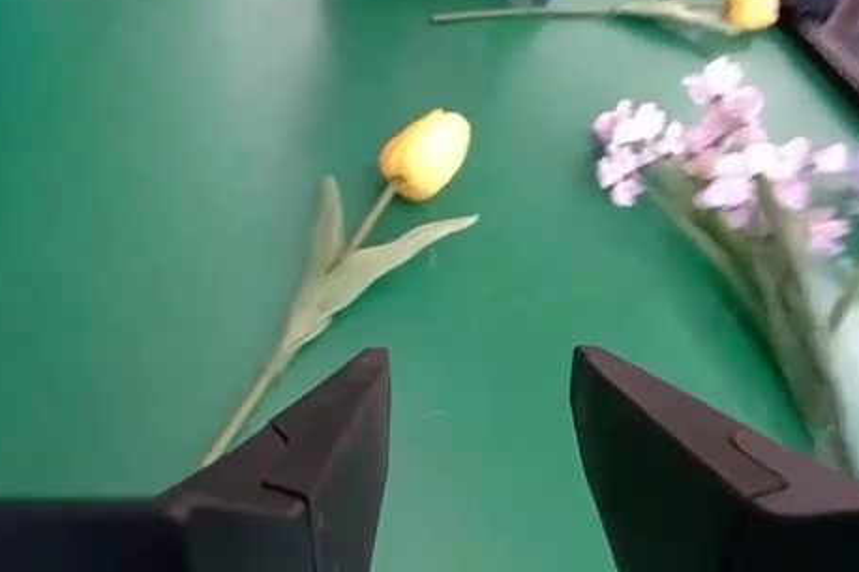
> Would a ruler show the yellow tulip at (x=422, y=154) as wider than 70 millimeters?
nope
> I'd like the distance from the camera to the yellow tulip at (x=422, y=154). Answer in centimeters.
28.2 centimeters
